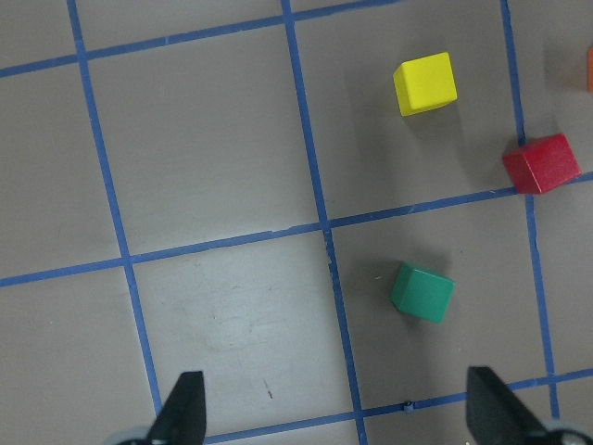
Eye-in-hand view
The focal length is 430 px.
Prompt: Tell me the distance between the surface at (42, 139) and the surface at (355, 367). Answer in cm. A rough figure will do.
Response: Approximately 46 centimetres.

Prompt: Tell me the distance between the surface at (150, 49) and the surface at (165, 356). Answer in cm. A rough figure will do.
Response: Approximately 36 centimetres.

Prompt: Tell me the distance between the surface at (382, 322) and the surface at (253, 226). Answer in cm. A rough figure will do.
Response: Approximately 19 centimetres.

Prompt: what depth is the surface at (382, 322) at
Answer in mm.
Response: Approximately 517 millimetres.

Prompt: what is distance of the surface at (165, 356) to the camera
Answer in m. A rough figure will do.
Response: Approximately 0.52 metres.

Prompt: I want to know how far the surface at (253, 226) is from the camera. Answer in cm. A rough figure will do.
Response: Approximately 51 centimetres.

